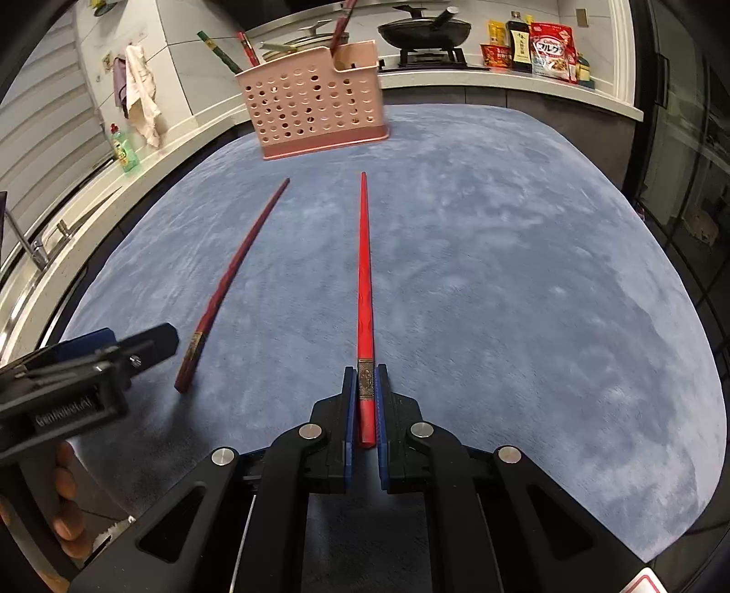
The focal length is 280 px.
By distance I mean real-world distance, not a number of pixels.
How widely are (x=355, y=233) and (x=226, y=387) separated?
5.20 inches

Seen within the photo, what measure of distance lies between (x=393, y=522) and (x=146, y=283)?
280 mm

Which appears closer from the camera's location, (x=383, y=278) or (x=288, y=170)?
(x=383, y=278)

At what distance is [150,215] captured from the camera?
0.340 meters

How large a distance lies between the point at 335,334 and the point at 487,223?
0.130m

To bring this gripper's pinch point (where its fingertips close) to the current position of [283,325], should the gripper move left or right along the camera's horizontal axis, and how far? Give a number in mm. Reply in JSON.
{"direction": "left", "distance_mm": 48}

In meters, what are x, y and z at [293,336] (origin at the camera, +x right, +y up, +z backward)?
(-0.040, -0.016, -0.149)

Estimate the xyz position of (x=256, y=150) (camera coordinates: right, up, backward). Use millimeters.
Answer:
(-190, 269, -407)

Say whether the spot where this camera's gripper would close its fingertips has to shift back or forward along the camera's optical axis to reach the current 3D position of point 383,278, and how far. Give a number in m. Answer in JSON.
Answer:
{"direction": "forward", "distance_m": 0.035}

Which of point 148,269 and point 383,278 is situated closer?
point 383,278

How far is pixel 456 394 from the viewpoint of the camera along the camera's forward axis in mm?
114

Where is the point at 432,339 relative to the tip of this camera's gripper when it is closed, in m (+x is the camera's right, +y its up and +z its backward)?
(0.030, 0.021, -0.005)

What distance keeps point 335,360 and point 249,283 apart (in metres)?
0.090

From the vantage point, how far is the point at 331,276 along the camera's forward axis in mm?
173

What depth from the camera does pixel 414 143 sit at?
298mm

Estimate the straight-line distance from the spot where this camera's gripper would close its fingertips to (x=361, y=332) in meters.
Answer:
0.026

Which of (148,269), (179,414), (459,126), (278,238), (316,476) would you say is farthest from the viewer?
(459,126)

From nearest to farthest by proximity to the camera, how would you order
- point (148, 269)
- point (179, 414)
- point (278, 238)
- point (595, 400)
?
1. point (595, 400)
2. point (179, 414)
3. point (278, 238)
4. point (148, 269)

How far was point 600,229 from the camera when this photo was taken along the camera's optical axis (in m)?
0.163

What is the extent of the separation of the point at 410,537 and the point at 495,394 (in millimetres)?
70

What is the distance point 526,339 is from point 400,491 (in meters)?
0.098

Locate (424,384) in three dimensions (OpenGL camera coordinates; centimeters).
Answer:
(2.5, -3.4, -12.0)

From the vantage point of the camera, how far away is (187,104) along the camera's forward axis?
58.5 cm

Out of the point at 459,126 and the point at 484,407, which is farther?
the point at 459,126

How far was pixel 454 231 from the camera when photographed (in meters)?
0.181

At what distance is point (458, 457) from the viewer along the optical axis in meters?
0.064

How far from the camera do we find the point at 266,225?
226 mm
